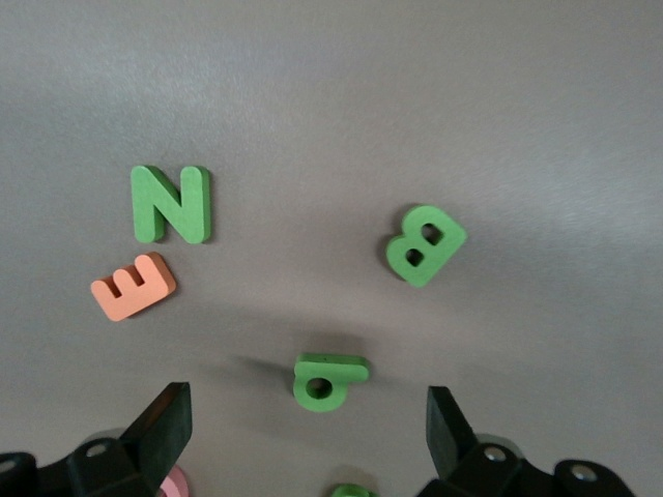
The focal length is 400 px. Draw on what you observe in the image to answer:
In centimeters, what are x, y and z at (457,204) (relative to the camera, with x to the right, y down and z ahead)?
(5.2, -2.0, 16.9)

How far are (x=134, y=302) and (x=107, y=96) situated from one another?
0.282ft

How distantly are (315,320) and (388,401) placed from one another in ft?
0.171

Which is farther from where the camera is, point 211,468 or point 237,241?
point 211,468

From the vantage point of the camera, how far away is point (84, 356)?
0.606ft

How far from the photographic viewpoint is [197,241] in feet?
0.544

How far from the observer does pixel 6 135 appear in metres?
0.166

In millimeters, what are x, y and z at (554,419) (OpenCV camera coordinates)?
(104, 79, 188)

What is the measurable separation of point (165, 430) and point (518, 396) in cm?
15.1

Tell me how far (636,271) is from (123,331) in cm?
22.9

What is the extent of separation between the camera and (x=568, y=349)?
0.592 ft

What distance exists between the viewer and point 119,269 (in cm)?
16.9

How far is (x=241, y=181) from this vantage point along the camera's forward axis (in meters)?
0.168

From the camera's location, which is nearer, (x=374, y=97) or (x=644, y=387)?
(x=374, y=97)

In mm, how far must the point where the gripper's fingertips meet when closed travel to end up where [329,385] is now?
21

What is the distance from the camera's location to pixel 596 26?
0.155 metres

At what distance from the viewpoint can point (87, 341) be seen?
0.183 meters

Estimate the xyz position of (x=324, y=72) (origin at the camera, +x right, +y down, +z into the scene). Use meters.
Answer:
(-0.004, -0.072, 0.159)

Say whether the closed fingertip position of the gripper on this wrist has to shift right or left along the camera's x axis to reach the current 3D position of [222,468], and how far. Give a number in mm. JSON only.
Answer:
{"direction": "left", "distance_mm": 45}

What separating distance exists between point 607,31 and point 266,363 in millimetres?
196

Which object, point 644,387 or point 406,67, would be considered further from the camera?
point 644,387

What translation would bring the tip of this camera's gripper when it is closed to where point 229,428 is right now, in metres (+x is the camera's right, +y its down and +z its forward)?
(-0.040, 0.021, 0.026)

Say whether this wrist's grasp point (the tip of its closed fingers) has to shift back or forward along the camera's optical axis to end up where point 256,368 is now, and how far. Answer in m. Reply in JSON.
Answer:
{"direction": "forward", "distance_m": 0.020}

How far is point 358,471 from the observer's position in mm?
194
